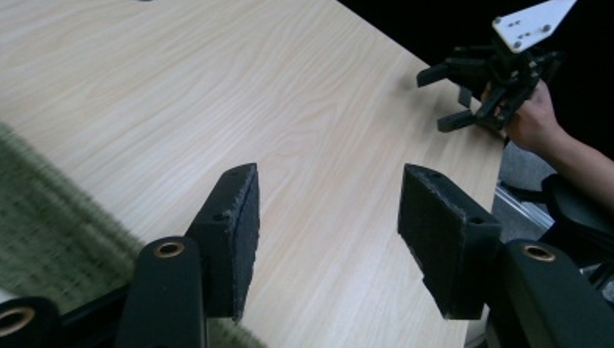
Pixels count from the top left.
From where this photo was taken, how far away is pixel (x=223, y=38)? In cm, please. approximately 41.6 centimeters
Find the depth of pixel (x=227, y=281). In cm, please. approximately 7.5 centimeters
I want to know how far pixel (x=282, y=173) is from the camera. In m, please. approximately 0.346 meters
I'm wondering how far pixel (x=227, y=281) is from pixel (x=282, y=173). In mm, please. approximately 272 millimeters
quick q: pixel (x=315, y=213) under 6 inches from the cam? no
